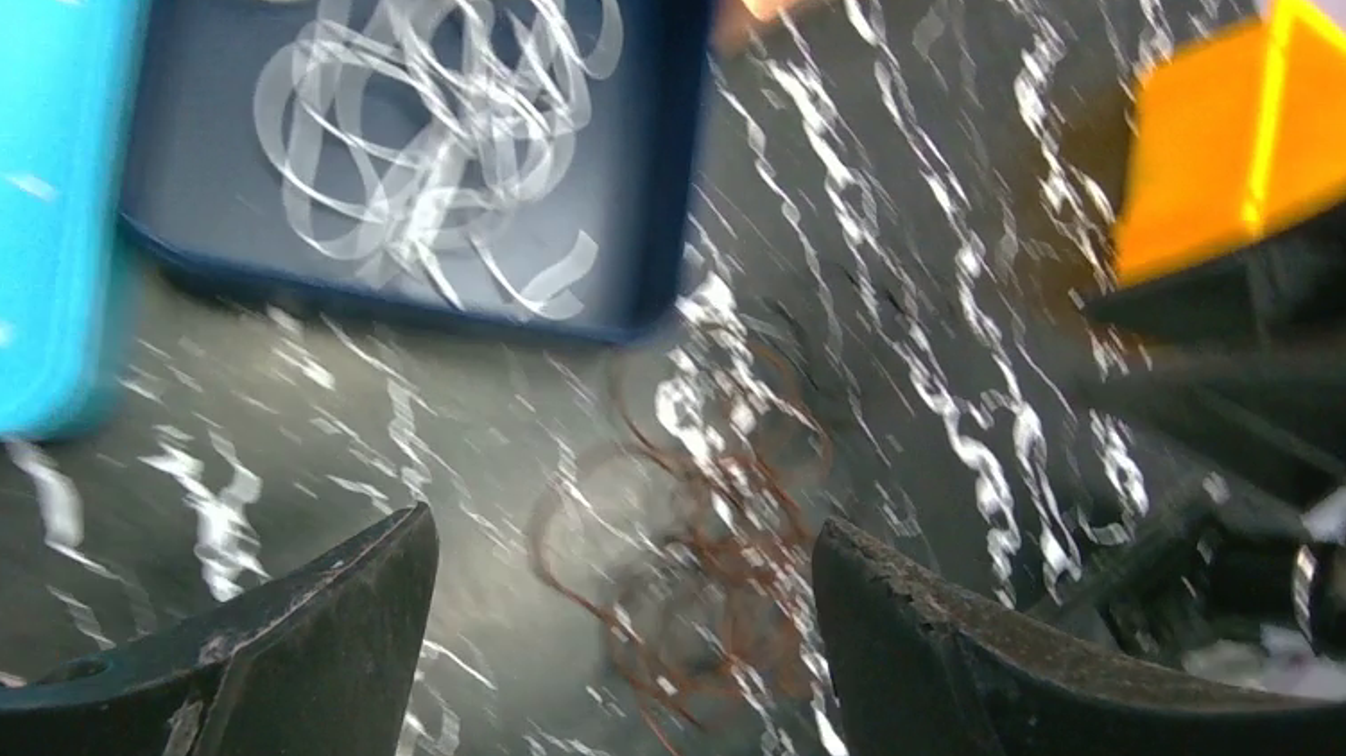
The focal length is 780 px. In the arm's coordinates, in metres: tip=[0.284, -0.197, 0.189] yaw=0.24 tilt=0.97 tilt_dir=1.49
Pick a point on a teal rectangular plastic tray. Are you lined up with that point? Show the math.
Teal rectangular plastic tray: at (8, 61)
Spot straight below the gripper: (442, 484)
Offset right in the image ≈ -0.143 m
Offset up in the image ≈ 0.141 m
Image right, in the arm's axes = (cos(yaw), sin(yaw)) = (cos(0.24), sin(0.24)) = (0.971, 0.238)
Image up, in the arm's axes = (-sin(yaw), cos(yaw)) = (-0.238, 0.971)
Move = offset right * image right + offset up * image up = -0.143 * (0.971, 0.238) + 0.141 * (-0.238, 0.971) = (-0.172, 0.103) m
Goal = tip + move = (0.284, -0.197) + (-0.172, 0.103) = (0.112, -0.094) m
Distance to move = sqrt((-0.172)^2 + 0.103^2) = 0.200 m
Lined up (within 0.02 m)? 0.200 >= 0.02, so no
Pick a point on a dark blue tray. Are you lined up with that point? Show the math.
Dark blue tray: at (203, 201)
Spot straight below the gripper: (442, 484)
Offset right in the image ≈ -0.085 m
Offset up in the image ≈ 0.102 m
Image right, in the arm's axes = (cos(yaw), sin(yaw)) = (cos(0.24), sin(0.24)) = (0.971, 0.238)
Image up, in the arm's axes = (-sin(yaw), cos(yaw)) = (-0.238, 0.971)
Move = offset right * image right + offset up * image up = -0.085 * (0.971, 0.238) + 0.102 * (-0.238, 0.971) = (-0.107, 0.079) m
Goal = tip + move = (0.284, -0.197) + (-0.107, 0.079) = (0.177, -0.118) m
Distance to move = sqrt((-0.107)^2 + 0.079^2) = 0.133 m
Lined up (within 0.02 m)? 0.133 >= 0.02, so no
